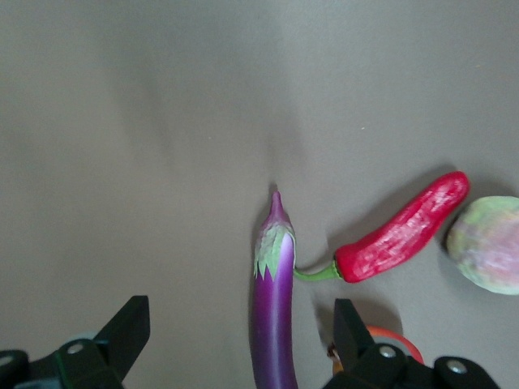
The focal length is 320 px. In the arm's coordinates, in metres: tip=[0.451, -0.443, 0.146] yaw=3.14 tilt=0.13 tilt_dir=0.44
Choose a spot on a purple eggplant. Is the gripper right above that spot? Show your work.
Purple eggplant: at (274, 253)
Where the gripper would land: (265, 251)
Offset right in the image: about 0.008 m
Offset up in the image: about -0.002 m
Image right, in the arm's axes = (cos(yaw), sin(yaw)) = (cos(3.14), sin(3.14)) = (-1.000, 0.002)
Image up, in the arm's axes = (-sin(yaw), cos(yaw)) = (-0.002, -1.000)
Move = offset right * image right + offset up * image up = 0.008 * (-1.000, 0.002) + (-0.002) * (-0.002, -1.000) = (-0.008, 0.002) m
Target = tip + move = (0.451, -0.443) + (-0.008, 0.002) = (0.443, -0.441) m
Length of the move = sqrt((-0.008)^2 + 0.002^2) = 0.008 m
Lined up (within 0.02 m)? 0.008 < 0.02, so yes
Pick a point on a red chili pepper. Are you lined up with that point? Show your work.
Red chili pepper: at (392, 245)
Where the gripper would land: (265, 251)
Offset right in the image: about 0.108 m
Offset up in the image: about 0.003 m
Image right, in the arm's axes = (cos(yaw), sin(yaw)) = (cos(3.14), sin(3.14)) = (-1.000, 0.002)
Image up, in the arm's axes = (-sin(yaw), cos(yaw)) = (-0.002, -1.000)
Move = offset right * image right + offset up * image up = 0.108 * (-1.000, 0.002) + 0.003 * (-0.002, -1.000) = (-0.108, -0.003) m
Target = tip + move = (0.451, -0.443) + (-0.108, -0.003) = (0.343, -0.446) m
Length of the move = sqrt((-0.108)^2 + (-0.003)^2) = 0.108 m
Lined up (within 0.02 m)? 0.108 >= 0.02, so no
